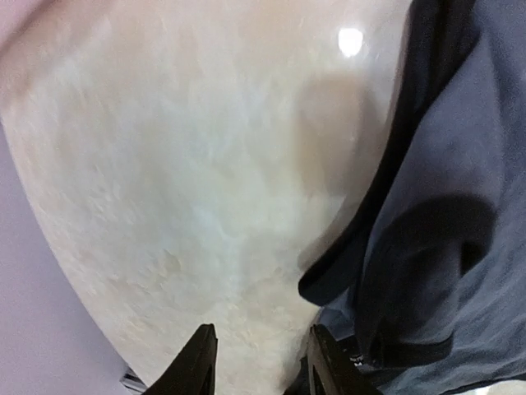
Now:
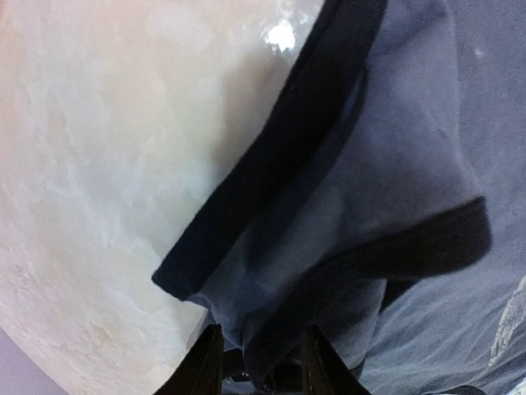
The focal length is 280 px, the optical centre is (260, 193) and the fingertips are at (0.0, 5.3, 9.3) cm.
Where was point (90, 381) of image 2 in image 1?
[138, 322]
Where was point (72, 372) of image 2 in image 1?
[121, 311]
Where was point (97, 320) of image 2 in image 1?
[173, 246]
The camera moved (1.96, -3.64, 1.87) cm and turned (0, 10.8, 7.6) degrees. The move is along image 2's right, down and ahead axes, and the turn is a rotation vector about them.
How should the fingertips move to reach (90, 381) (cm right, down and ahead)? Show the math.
In image 1: (138, 322)
Lens distortion: too large to triangulate
Estimated depth ≈ 19.4 cm
Right of the camera ≈ -16.5 cm
Down from the camera ≈ 18.2 cm
Offset = (right, down, depth) - fingertips = (-16.5, 18.2, 19.4) - (0.0, 5.3, 9.3) = (-16.5, 12.9, 10.1) cm
Between the fingers? no
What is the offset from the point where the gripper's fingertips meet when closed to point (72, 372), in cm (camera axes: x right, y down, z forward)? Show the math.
In image 1: (121, 311)
Lens distortion: too large to triangulate
Estimated depth ≈ 19.3 cm
Right of the camera ≈ -18.5 cm
Down from the camera ≈ 17.6 cm
Offset = (right, down, depth) - fingertips = (-18.5, 17.6, 19.3) - (0.0, 5.3, 9.3) = (-18.5, 12.3, 10.0) cm
Between the fingers? no
